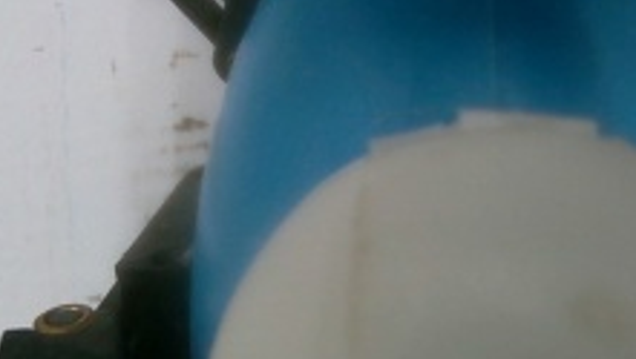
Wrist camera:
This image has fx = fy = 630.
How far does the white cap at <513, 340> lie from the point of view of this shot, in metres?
Somewhere near 0.057m.

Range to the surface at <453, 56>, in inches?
Roughly 2.8in.

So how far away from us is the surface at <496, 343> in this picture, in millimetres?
Somewhere near 57mm.

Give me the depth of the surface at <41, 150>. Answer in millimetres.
It's 314mm away.

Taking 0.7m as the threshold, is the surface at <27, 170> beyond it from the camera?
No.

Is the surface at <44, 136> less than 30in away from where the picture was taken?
Yes.

